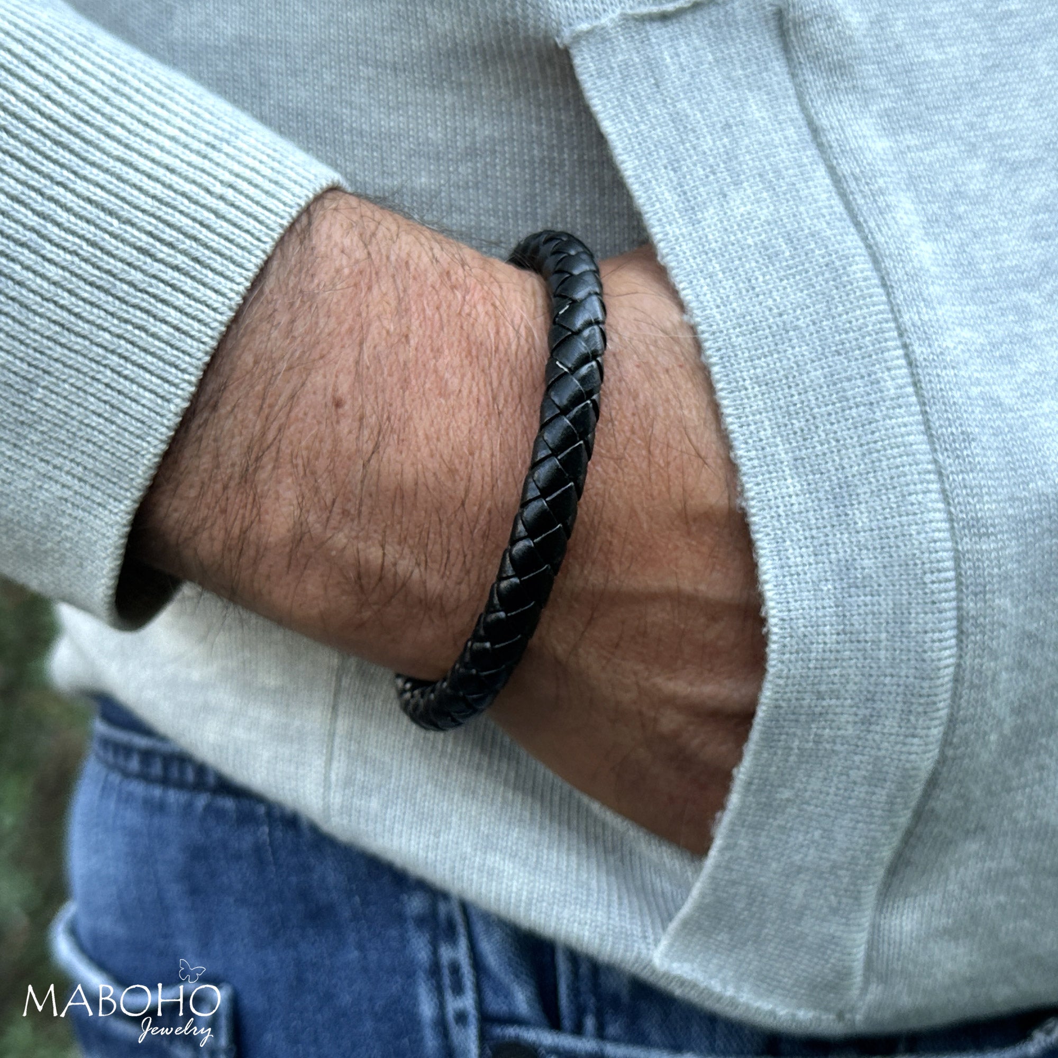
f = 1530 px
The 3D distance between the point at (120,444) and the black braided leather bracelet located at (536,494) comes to 6.1 centimeters.
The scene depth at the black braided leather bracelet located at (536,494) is 22.5 centimeters.
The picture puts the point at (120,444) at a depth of 22.2 centimeters.
